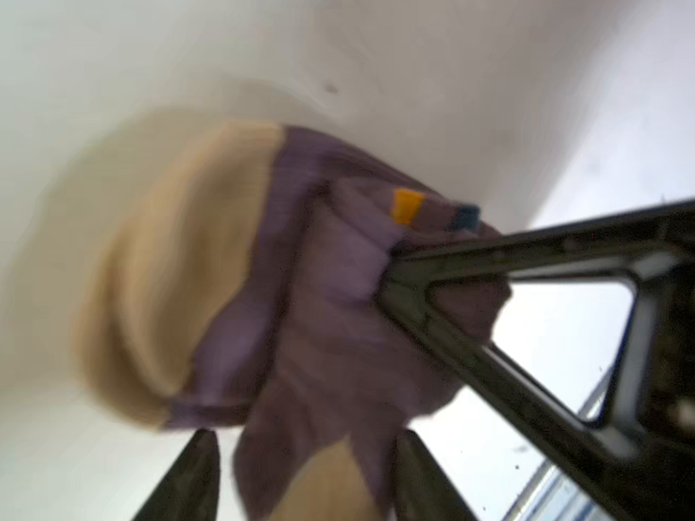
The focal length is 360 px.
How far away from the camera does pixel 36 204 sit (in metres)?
0.082

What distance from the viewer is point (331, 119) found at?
0.358 ft

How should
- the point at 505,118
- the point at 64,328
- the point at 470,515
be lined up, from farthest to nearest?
the point at 505,118, the point at 64,328, the point at 470,515

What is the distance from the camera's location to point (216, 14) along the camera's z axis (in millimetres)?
87

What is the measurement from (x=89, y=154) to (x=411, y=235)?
9.0 centimetres

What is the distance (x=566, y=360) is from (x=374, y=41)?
0.183m

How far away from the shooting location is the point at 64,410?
0.103 meters

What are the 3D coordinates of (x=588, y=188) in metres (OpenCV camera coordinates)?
(0.103, -0.030, 0.168)

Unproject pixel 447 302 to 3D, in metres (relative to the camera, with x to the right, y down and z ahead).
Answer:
(0.027, 0.011, 0.104)

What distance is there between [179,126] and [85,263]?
4.4cm

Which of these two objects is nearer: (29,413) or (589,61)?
(29,413)

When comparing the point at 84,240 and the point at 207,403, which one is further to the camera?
the point at 207,403

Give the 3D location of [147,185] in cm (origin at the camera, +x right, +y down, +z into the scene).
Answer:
(-5.5, -1.9, 9.2)

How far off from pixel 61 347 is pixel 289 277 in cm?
6.9

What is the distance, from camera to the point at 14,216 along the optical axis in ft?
0.265

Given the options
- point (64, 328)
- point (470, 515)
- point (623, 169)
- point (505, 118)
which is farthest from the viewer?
point (623, 169)

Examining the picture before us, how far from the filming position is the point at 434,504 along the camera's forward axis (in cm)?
7.2

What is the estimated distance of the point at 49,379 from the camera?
3.87 inches

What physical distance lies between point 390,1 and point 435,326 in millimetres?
89

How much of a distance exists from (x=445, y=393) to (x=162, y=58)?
0.114m

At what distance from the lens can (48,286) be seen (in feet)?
0.294

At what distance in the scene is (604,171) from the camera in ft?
0.553

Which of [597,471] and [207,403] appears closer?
[597,471]
